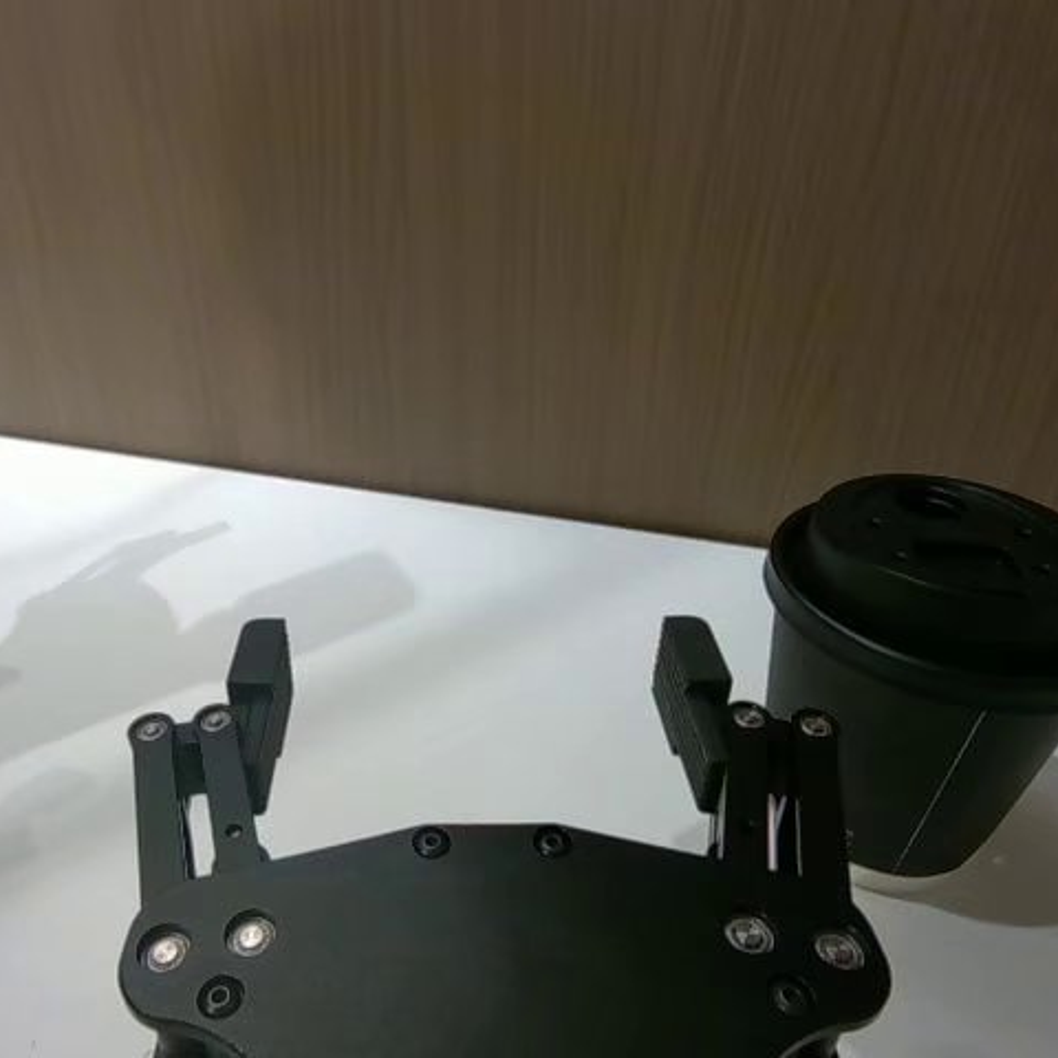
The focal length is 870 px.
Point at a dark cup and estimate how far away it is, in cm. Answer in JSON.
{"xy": [946, 622], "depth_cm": 19.9}
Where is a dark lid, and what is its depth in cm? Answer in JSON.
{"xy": [926, 574], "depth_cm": 20.5}
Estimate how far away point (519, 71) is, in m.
0.35
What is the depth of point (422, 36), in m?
0.35
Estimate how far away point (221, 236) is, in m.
0.43
